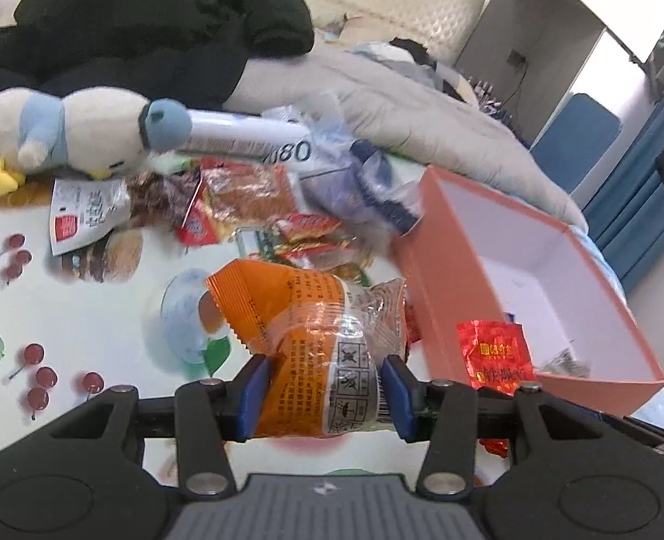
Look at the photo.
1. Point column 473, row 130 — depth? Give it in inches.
39.9 inches
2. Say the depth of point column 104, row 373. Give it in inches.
10.7 inches
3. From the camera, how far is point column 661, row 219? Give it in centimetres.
171.3 centimetres
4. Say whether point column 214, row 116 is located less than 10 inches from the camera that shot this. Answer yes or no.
No
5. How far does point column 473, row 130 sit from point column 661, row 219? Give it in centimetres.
164.5 centimetres
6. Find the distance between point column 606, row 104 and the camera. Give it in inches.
65.5 inches
